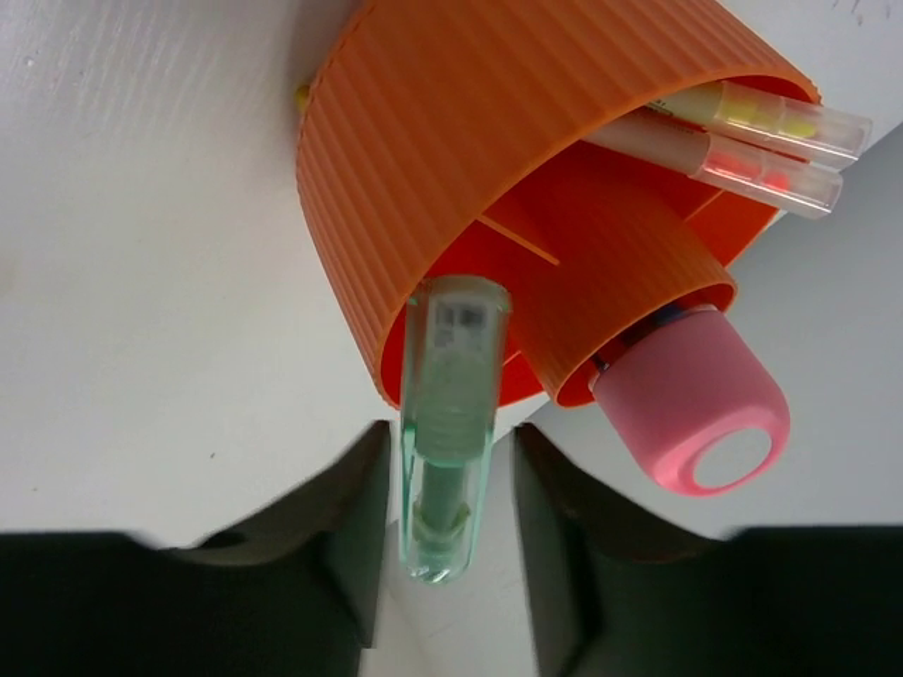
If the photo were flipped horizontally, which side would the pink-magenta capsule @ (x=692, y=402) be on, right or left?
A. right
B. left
B
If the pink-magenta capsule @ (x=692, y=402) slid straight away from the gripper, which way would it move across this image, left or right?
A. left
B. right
B
